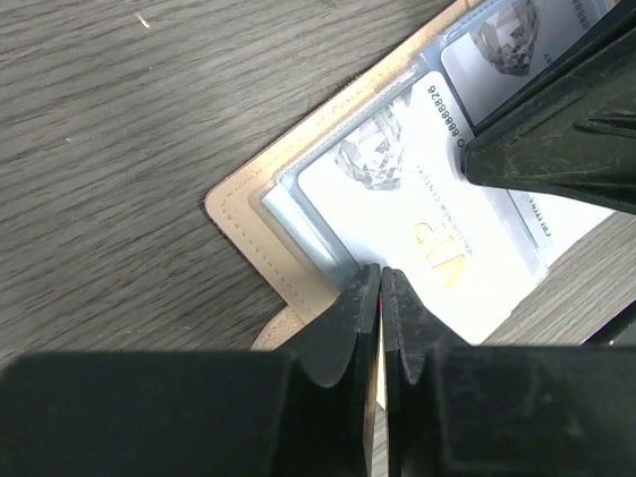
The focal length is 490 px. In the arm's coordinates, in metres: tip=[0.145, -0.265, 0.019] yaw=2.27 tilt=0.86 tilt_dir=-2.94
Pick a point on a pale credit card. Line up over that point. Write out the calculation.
Pale credit card: at (425, 223)
Going straight down, the gripper lands at: (377, 279)
Error right in the image ≈ 0.019 m
Error up in the image ≈ 0.016 m
Image right, in the arm's axes = (cos(yaw), sin(yaw)) = (cos(2.27), sin(2.27)) = (-0.644, 0.765)
Image up, in the arm's axes = (-sin(yaw), cos(yaw)) = (-0.765, -0.644)
Move = error right * image right + error up * image up = 0.019 * (-0.644, 0.765) + 0.016 * (-0.765, -0.644) = (-0.024, 0.004) m
New position = tip + move = (0.145, -0.265) + (-0.024, 0.004) = (0.121, -0.261) m
Distance to move = sqrt((-0.024)^2 + 0.004^2) = 0.024 m
Lined up before the move (within 0.02 m)? 0.024 >= 0.02, so no
